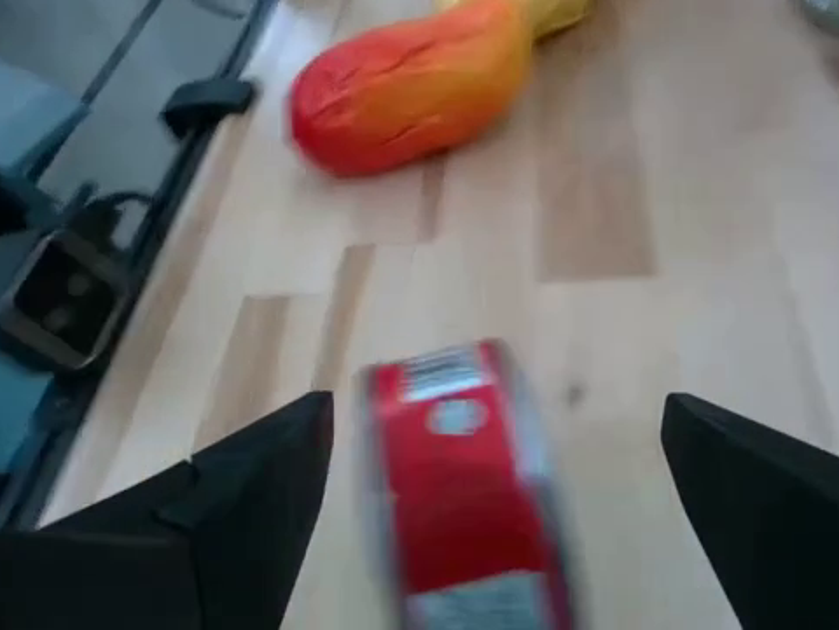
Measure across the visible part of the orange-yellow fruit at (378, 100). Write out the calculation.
Actual size ≈ 11.6 cm
Edges: (292, 129), (531, 49)
Apparent size = sqrt((531 - 292)^2 + (129 - 49)^2) = 252 px
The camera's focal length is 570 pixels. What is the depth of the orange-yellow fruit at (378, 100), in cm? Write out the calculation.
Distance from the camera = focal length * actual size / apparent size = 570 * 11.6 / 252 = 26.2 cm
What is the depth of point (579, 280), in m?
0.225
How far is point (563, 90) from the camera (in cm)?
29.2
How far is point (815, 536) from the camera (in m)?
0.068
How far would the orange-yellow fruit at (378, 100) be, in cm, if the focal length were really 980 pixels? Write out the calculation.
Distance from the camera = focal length * actual size / apparent size = 980 * 11.6 / 252 = 45.1 cm
